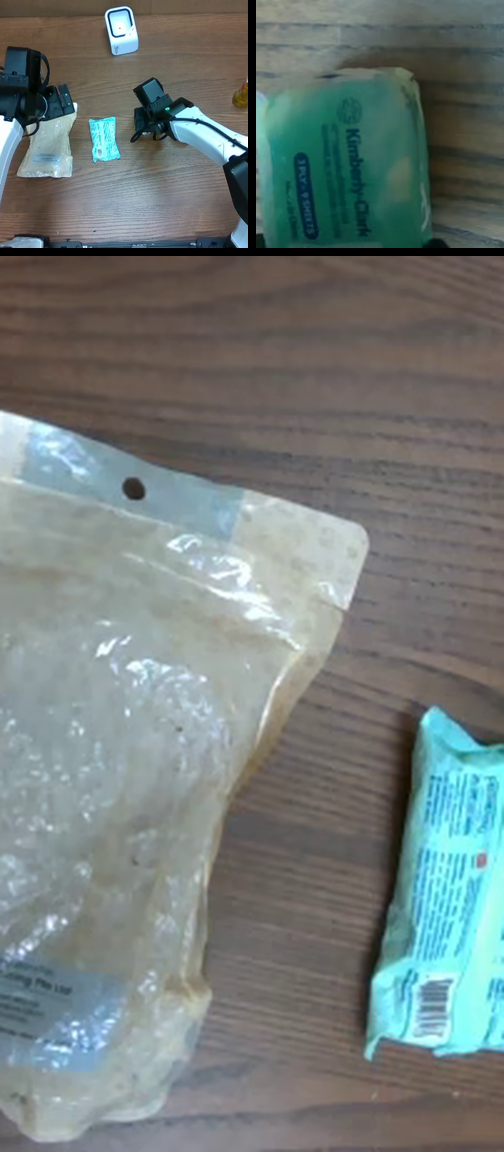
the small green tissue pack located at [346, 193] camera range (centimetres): 7.5
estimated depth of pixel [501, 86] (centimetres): 12.2
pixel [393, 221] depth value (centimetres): 7.7
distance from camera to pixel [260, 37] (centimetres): 12.9
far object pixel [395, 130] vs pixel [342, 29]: pixel [342, 29]
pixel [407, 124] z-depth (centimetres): 7.6
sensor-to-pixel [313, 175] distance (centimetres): 7.5
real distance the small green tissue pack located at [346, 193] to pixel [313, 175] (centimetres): 0.6
